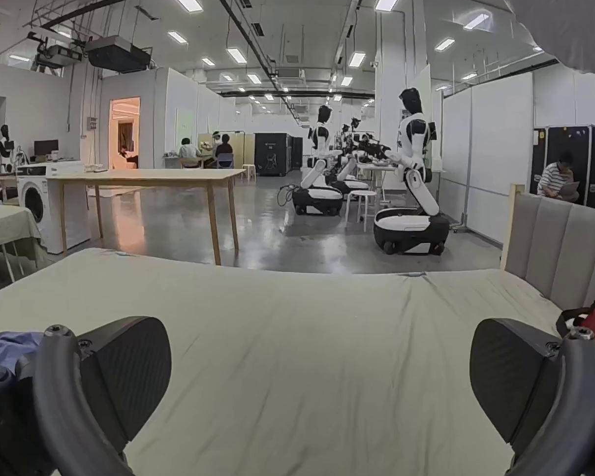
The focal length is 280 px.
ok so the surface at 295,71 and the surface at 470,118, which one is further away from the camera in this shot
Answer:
The surface at 295,71.
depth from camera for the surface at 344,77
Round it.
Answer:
7.0m.
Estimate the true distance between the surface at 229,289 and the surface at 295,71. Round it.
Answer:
8.4m.
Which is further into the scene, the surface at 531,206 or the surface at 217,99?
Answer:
The surface at 217,99.
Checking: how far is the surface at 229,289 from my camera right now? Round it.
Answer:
1.0m.
